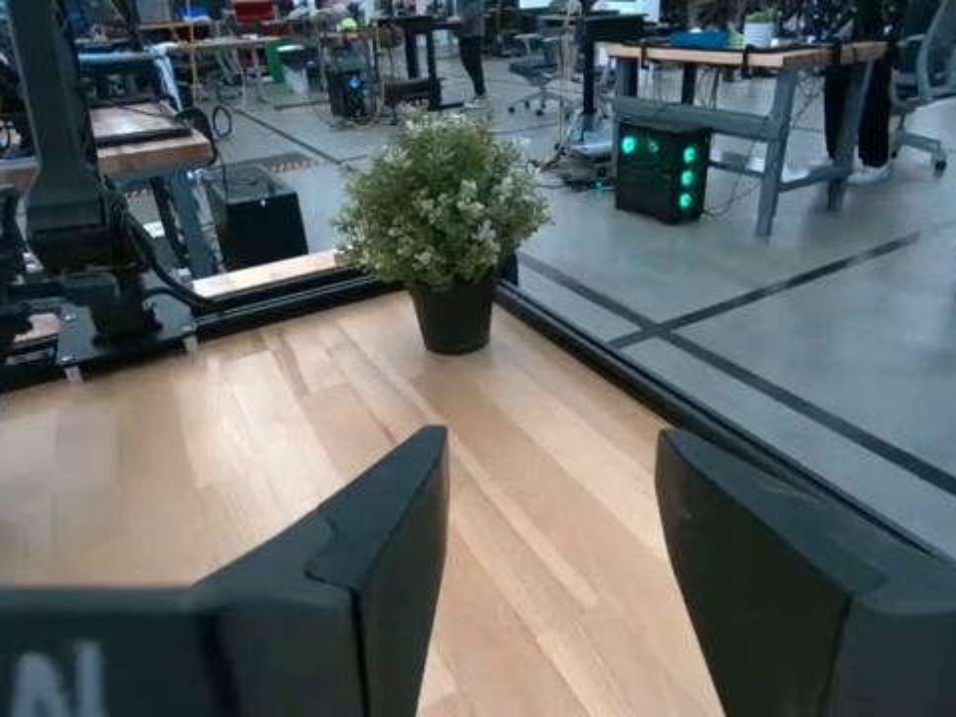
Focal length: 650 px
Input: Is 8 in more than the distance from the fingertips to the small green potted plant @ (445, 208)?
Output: Nope.
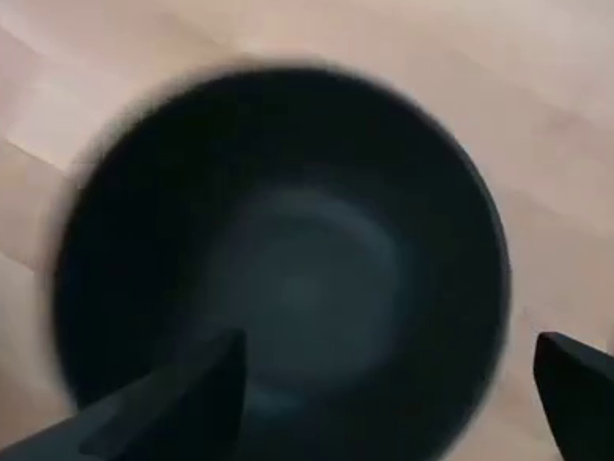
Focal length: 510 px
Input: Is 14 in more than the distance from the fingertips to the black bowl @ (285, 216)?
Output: Yep.
